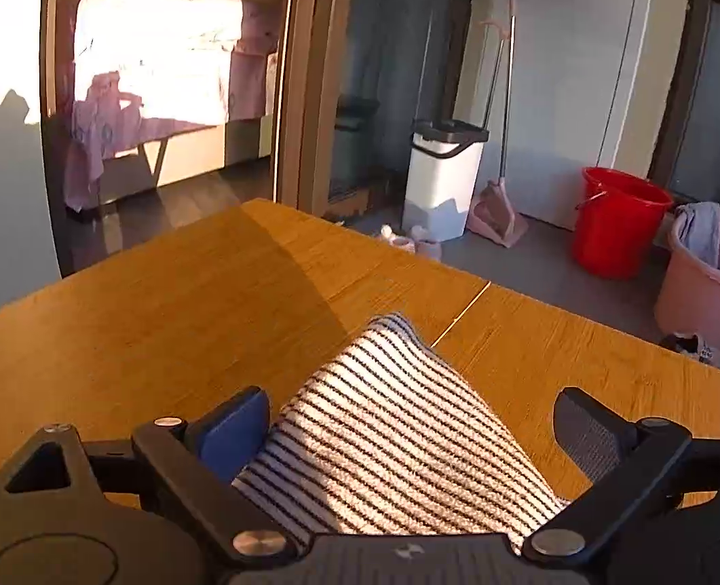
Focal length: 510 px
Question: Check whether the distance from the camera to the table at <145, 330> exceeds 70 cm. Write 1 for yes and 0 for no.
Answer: 0

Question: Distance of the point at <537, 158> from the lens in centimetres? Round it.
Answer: Roughly 187 cm.

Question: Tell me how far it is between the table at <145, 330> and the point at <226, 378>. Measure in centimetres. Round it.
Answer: My estimate is 8 cm.

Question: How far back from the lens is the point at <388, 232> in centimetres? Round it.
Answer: Its depth is about 153 cm.

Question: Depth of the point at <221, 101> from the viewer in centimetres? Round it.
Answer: Approximately 173 cm.

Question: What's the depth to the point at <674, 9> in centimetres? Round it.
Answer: I'd estimate 136 cm.

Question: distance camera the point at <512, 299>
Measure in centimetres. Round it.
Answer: 43 cm from the camera.

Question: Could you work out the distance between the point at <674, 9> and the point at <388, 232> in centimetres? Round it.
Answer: Just about 135 cm.

